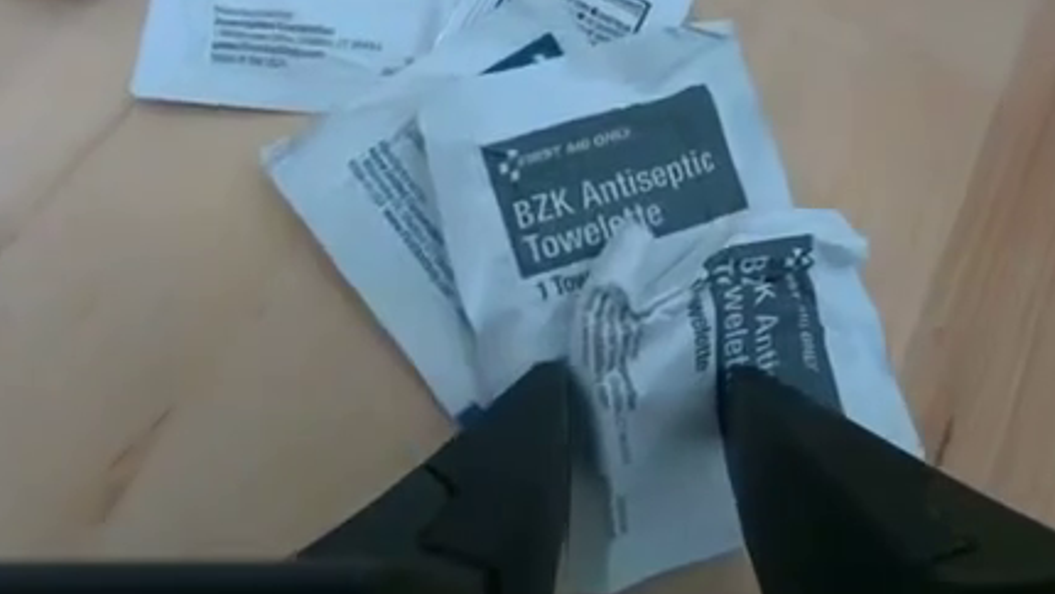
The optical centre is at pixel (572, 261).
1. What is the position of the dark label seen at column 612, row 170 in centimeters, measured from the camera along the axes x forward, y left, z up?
(11.5, -0.5, 1.3)
